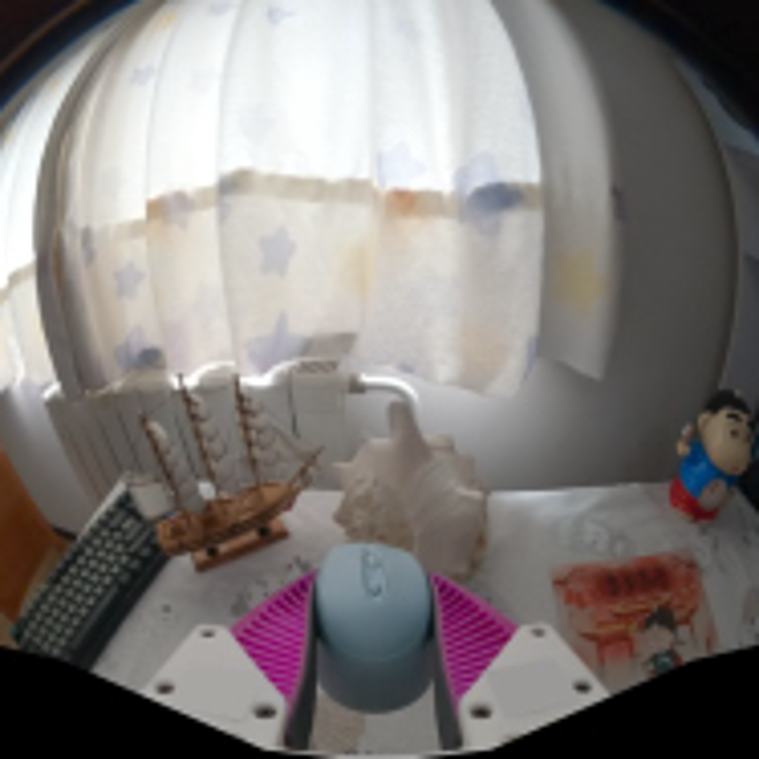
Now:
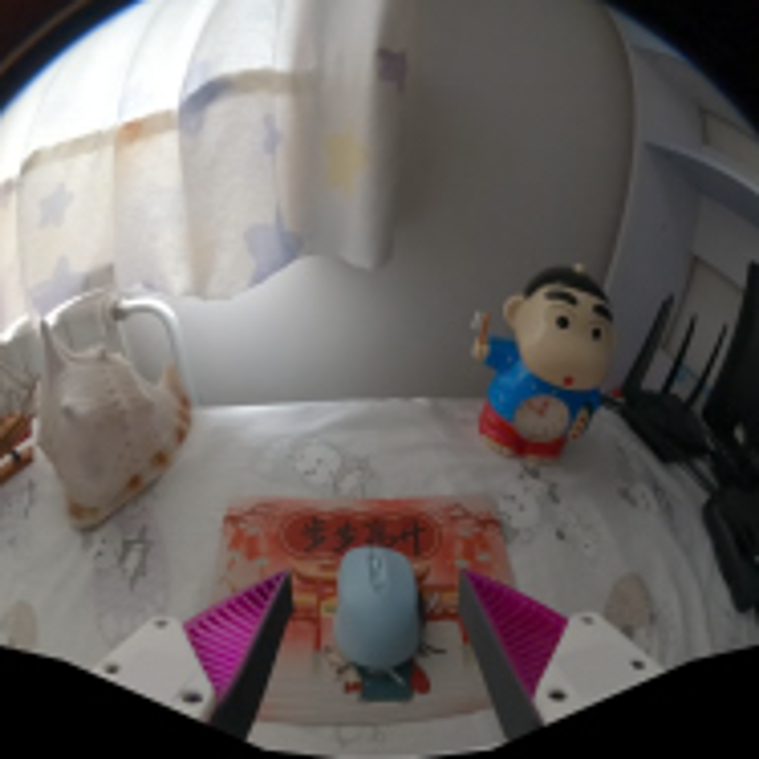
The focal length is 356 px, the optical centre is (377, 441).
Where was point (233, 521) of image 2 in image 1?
[561, 584]
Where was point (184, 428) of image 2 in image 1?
[485, 511]
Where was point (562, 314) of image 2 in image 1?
[733, 428]
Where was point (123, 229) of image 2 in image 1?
[389, 307]
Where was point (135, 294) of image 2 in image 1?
[381, 372]
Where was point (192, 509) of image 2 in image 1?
[525, 578]
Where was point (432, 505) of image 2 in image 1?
[664, 558]
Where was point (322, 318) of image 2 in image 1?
[536, 410]
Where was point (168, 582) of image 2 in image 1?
hidden
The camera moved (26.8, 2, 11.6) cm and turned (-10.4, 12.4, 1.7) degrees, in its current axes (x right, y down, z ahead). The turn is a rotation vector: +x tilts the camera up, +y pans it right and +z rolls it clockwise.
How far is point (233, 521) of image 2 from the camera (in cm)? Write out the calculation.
Match in image 1: (561, 584)
Lens distortion: too large to triangulate
Estimated depth ≈ 30.1 cm
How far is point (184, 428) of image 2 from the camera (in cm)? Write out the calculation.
Match in image 1: (485, 511)
Lens distortion: too large to triangulate
Estimated depth ≈ 37.4 cm
